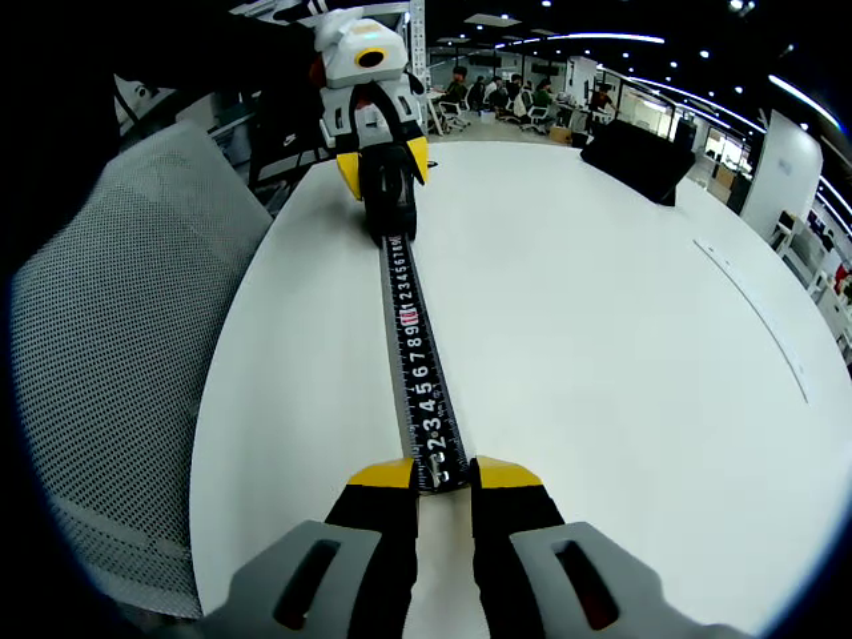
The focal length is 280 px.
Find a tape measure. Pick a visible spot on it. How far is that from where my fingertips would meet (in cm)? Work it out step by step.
Where the fingertips would meet: pixel (444, 456), depth: about 12.5 cm
Tape measure: pixel (424, 406), depth: about 13.1 cm
Forward = object depth - fingertip depth = 13.1 - 12.5 = 0.6 cm
Right of the fingertips: about -1.0 cm
Down from the fingertips: about -2.4 cm
Total distance = sqrt(forward^2 + right^2 + down^2) = sqrt(0.6^2 + (-1.0)^2 + (-2.4)^2) = 2.7 cm
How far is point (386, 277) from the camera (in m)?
0.205
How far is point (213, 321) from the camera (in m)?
0.204
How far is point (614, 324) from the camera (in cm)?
17.9
